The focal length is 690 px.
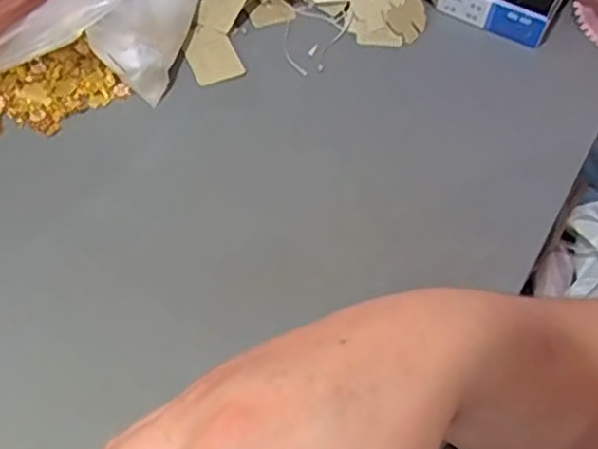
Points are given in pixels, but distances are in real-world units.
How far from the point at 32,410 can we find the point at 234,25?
36.2 centimetres

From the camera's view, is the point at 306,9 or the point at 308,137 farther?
the point at 306,9

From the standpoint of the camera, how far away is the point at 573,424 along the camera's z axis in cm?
26.8

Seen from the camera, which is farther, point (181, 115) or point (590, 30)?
point (590, 30)

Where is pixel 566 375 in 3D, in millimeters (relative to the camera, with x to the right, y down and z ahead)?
(100, 56, 255)

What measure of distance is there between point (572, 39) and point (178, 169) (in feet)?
1.223

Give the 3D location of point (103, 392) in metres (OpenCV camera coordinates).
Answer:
(-0.127, 0.109, 0.442)

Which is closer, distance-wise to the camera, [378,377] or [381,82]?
[378,377]

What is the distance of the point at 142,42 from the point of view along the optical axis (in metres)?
0.549

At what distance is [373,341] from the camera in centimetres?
20.6

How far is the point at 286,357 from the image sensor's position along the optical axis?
0.205 meters

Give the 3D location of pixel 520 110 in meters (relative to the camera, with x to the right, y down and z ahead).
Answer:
(0.183, -0.093, 0.586)

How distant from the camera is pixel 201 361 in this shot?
0.458 m

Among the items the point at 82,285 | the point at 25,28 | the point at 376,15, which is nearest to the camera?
the point at 82,285

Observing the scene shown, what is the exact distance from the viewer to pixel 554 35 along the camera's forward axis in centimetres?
64.0

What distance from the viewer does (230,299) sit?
480mm

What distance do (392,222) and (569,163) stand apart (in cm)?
14.9

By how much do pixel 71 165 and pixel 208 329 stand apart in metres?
0.168

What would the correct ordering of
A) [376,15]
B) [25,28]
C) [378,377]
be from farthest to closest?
1. [376,15]
2. [25,28]
3. [378,377]

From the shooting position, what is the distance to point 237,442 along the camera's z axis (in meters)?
0.185

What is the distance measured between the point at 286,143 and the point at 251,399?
14.77 inches

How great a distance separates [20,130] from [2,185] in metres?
0.051

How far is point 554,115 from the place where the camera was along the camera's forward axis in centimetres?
57.7
